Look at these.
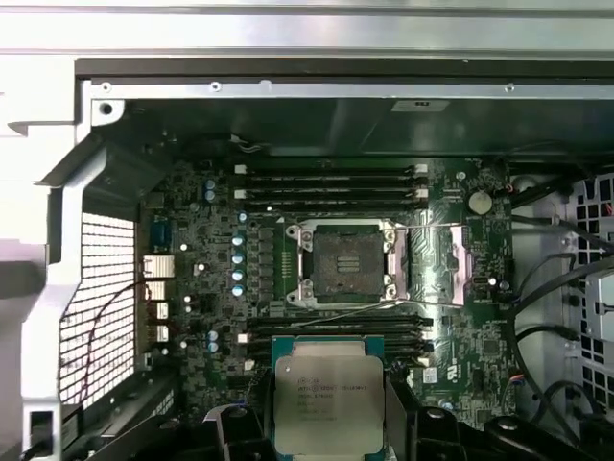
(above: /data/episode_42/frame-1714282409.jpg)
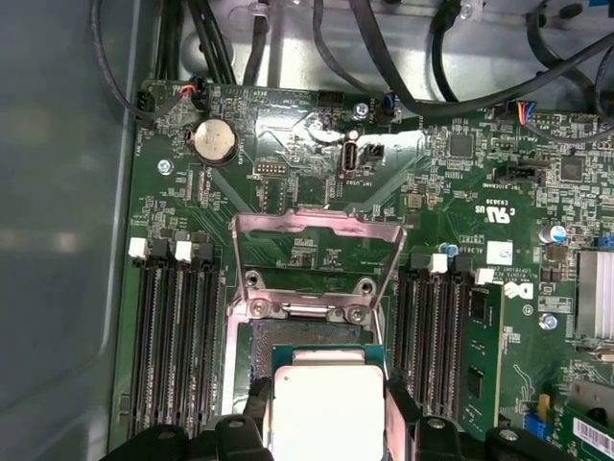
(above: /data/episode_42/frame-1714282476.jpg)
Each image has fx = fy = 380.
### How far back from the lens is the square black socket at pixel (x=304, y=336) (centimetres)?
18.2 centimeters

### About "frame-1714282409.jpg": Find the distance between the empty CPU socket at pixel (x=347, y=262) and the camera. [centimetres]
32.0 centimeters

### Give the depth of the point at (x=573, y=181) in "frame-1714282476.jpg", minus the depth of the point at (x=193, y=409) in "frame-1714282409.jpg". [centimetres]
-12.1 centimeters

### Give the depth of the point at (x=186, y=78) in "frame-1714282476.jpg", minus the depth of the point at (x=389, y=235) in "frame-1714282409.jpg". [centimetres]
-11.3 centimeters

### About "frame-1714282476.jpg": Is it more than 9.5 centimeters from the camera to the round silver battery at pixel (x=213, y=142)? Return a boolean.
True

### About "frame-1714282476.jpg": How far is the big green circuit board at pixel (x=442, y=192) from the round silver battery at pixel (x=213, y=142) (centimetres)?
11.6 centimeters

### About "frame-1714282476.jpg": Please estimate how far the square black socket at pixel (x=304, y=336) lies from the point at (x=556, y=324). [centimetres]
12.6 centimeters

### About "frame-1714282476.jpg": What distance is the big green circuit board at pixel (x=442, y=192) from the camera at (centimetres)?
19.1 centimeters

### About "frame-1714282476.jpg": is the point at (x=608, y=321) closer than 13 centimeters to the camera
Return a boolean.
False

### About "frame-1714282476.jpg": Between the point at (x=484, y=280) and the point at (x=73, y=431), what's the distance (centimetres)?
18.7 centimeters

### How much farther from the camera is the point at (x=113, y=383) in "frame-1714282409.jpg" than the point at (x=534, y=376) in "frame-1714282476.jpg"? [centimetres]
5.6 centimeters

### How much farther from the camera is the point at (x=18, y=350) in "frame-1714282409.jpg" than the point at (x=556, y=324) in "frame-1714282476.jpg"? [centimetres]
13.8 centimeters

